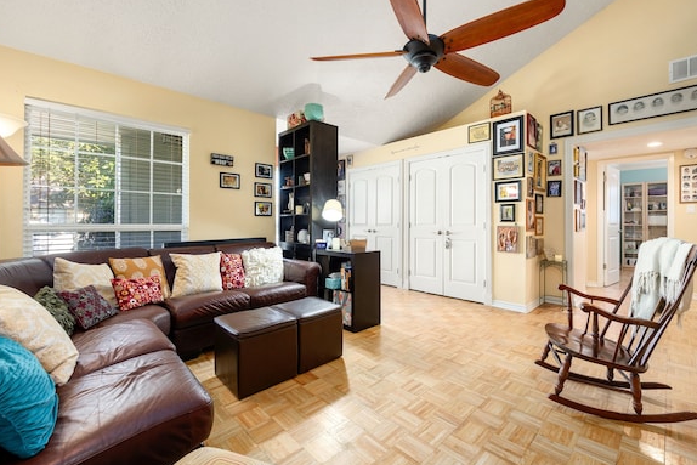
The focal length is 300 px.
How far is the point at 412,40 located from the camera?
1804 millimetres

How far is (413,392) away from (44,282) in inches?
108

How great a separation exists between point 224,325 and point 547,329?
2.21 m

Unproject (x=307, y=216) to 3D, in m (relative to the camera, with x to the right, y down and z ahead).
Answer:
(-0.53, -0.22, 4.03)

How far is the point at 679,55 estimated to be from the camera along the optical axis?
315 cm

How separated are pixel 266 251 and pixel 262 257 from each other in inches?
4.0

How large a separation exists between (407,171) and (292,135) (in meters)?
1.95

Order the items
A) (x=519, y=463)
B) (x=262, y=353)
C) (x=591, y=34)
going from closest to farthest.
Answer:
(x=519, y=463)
(x=262, y=353)
(x=591, y=34)

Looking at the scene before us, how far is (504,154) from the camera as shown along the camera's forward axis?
3.82 metres

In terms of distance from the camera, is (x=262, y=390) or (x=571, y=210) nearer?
(x=262, y=390)

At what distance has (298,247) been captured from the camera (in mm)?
4130

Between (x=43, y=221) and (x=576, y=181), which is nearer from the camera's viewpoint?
(x=43, y=221)

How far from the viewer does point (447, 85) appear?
13.7ft

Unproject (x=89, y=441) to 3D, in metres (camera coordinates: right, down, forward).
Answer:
(-0.84, 0.67, 1.02)

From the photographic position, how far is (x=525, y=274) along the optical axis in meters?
3.72

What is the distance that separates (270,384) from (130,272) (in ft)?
5.07

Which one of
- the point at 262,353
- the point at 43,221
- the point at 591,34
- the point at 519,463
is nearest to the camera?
the point at 519,463

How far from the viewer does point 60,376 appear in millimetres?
1363

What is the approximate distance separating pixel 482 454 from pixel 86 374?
192 centimetres

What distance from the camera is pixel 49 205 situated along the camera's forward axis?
114 inches

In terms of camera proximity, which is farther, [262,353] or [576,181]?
[576,181]

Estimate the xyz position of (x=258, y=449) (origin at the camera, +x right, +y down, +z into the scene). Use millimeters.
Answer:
(-445, 1071, 1542)

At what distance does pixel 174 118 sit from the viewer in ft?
11.4
